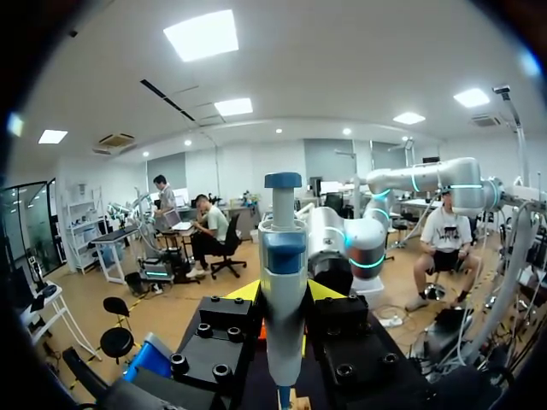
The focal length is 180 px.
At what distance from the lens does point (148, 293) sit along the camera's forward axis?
1.803 metres

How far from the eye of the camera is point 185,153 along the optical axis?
4.915 metres

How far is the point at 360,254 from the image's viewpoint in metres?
0.418

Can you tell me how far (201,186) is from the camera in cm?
513.5

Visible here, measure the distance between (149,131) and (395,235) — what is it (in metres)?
5.685

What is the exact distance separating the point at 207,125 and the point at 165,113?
1.172 m

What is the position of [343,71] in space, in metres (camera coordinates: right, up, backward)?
(0.778, 1.806, -1.681)

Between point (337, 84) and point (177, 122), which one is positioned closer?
point (337, 84)

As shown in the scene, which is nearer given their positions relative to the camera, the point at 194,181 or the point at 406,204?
the point at 406,204

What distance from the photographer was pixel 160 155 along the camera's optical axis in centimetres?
455.3

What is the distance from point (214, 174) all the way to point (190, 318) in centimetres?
442.2

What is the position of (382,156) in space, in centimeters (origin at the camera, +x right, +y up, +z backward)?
(356.0, 200.5, -550.1)

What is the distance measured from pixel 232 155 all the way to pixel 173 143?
1828mm

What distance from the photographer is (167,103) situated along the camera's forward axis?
1.915m

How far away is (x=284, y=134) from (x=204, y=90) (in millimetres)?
2970

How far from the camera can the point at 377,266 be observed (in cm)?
42.9

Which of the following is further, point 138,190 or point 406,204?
point 406,204

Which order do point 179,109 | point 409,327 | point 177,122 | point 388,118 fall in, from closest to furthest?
1. point 409,327
2. point 179,109
3. point 177,122
4. point 388,118

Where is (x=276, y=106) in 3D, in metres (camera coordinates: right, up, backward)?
(-0.097, 1.943, -2.886)

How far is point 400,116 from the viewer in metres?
2.947

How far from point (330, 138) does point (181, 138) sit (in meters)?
4.329

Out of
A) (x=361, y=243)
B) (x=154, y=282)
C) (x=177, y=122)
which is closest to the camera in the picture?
(x=361, y=243)

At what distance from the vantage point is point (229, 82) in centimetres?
184.2
